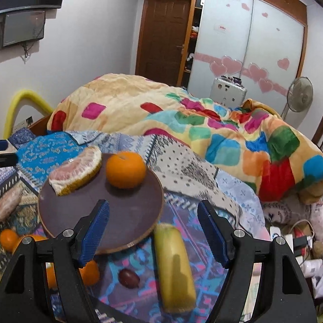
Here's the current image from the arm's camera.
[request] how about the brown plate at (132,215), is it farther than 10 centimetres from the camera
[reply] Yep
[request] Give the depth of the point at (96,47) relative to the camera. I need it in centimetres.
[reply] Depth: 136.4 centimetres.
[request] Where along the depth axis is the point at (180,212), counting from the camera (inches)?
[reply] That's 9.0 inches.
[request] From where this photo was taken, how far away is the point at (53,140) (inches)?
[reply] Roughly 12.4 inches from the viewpoint.
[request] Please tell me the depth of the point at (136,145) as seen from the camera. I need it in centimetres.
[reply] Somewhere near 42.7 centimetres.
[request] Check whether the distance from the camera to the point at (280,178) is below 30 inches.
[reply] Yep
